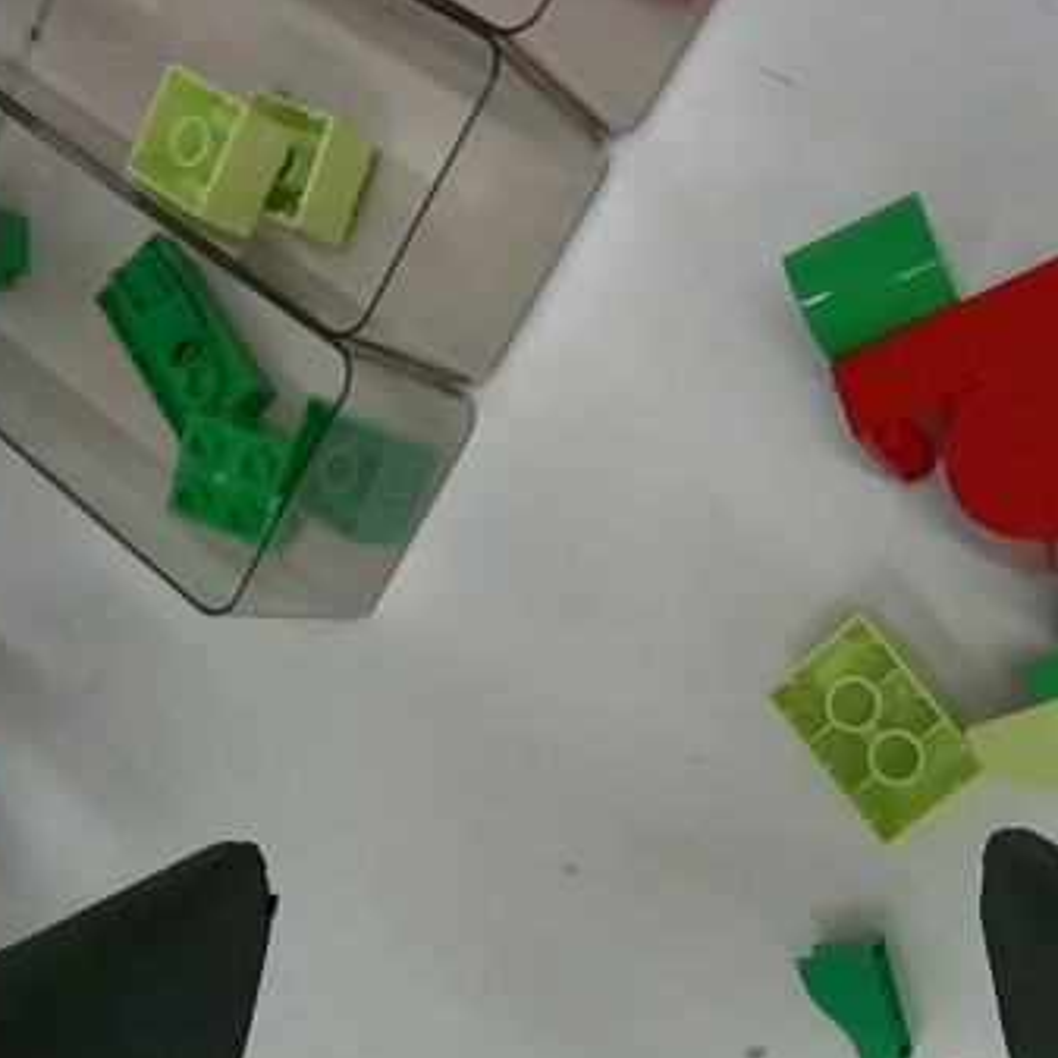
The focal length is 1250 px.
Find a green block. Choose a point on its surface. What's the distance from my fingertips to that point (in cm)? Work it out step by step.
Where the fingertips would meet: at (621, 863), depth ≈ 14.9 cm
Green block: at (858, 707), depth ≈ 29.5 cm
Ahead = object depth - fingertip depth = 29.5 - 14.9 = 14.6 cm
Right of the fingertips ≈ 5.1 cm
Down from the fingertips ≈ -1.8 cm
Total distance = √(ahead² + right² + down²) = √(14.6² + 5.1² + (-1.8)²) = 15.6 cm
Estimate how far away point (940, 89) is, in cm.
30.0
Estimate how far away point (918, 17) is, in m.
0.302
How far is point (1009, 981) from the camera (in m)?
0.138
